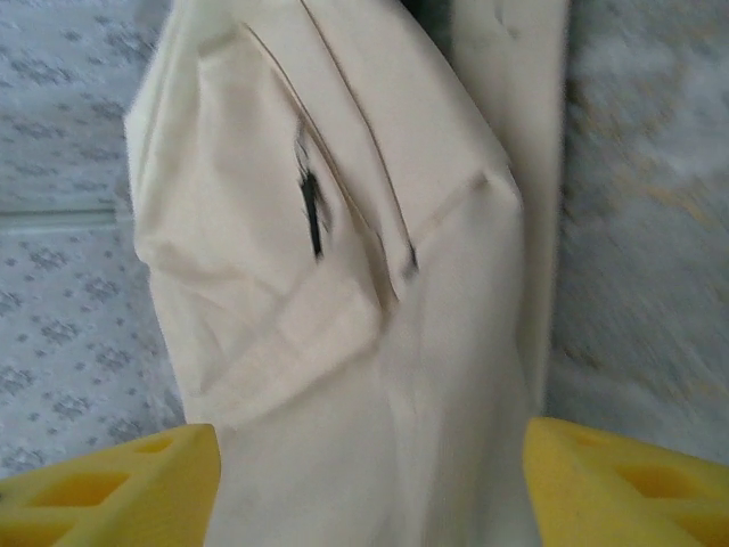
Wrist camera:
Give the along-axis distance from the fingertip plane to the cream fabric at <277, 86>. Still 0.176 meters.
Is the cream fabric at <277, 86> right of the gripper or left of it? Left, as far as I can tell.
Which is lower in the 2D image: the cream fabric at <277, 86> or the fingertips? In the 2D image, the fingertips appear lower than the cream fabric at <277, 86>.
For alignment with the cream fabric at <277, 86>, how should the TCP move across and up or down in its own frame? It's 0.046 meters to the left and 0.062 meters up in the gripper's frame.
